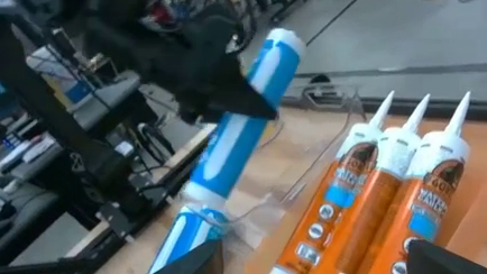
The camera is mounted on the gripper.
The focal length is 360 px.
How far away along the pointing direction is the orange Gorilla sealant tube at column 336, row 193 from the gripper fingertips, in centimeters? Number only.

26.6

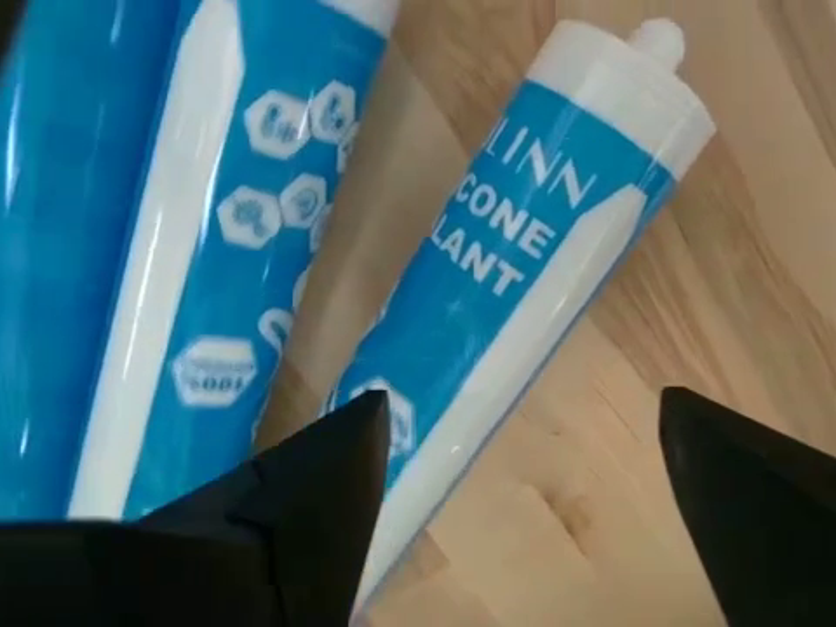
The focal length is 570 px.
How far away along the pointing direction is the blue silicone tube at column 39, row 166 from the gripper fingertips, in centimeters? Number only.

4.8

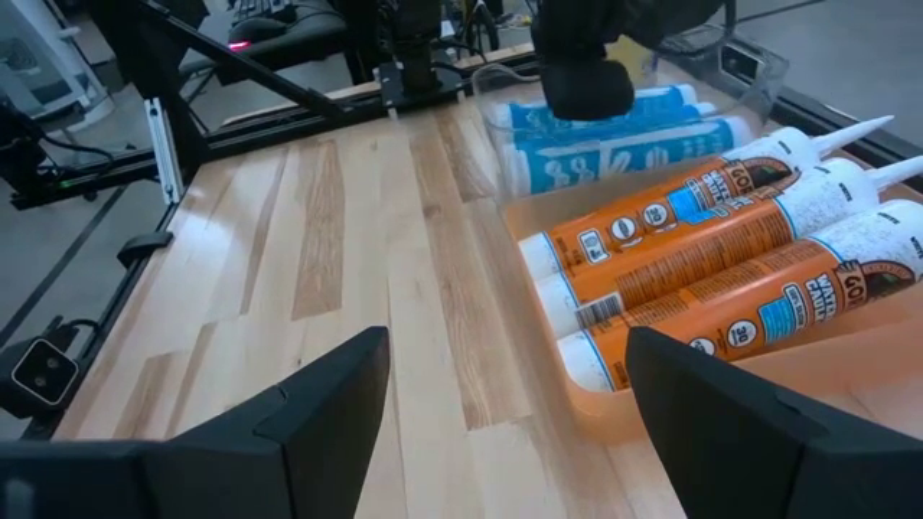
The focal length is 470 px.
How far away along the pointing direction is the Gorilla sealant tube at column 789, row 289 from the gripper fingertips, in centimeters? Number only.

13.5

